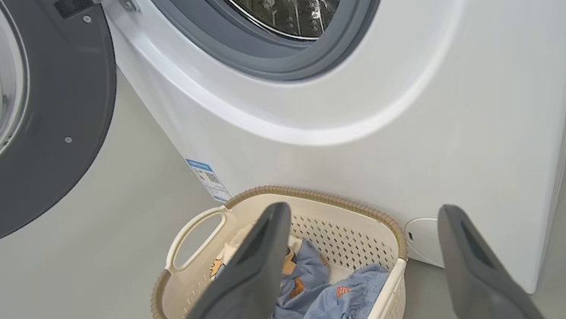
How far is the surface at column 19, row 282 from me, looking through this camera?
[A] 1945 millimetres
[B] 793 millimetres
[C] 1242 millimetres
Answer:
B
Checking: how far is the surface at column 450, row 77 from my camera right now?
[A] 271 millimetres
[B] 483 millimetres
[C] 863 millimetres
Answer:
A
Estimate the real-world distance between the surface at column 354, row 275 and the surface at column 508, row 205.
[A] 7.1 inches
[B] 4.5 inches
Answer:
A
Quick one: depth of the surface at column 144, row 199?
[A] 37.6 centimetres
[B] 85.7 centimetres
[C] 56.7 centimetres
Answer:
B
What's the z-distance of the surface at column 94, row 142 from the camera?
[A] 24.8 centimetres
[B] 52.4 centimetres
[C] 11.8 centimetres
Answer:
B
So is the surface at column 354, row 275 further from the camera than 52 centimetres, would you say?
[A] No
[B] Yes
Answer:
A
